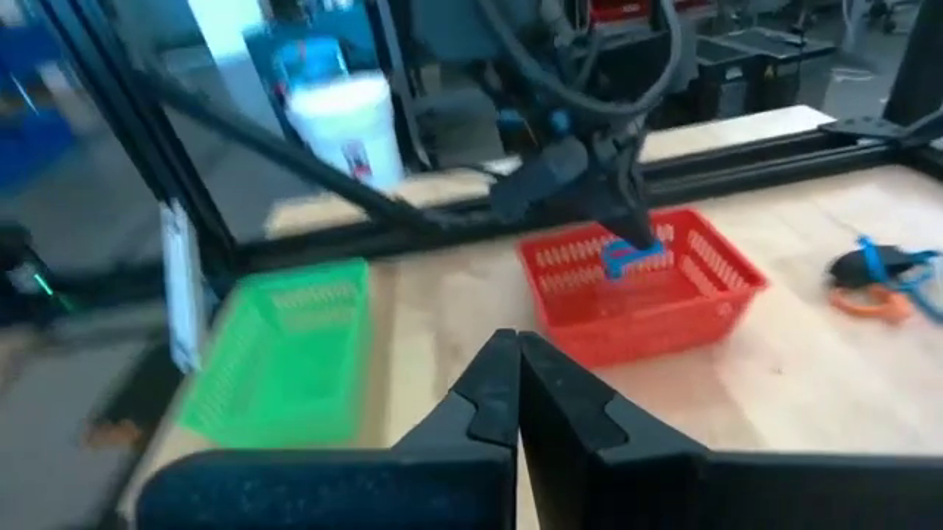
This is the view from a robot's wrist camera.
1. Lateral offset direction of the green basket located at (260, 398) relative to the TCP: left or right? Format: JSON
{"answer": "left"}
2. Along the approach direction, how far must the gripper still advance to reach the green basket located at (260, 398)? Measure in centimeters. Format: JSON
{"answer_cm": 22.3}
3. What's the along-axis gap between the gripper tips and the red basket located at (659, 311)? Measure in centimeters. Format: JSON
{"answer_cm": 18.7}
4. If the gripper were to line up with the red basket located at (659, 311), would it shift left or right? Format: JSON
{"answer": "right"}
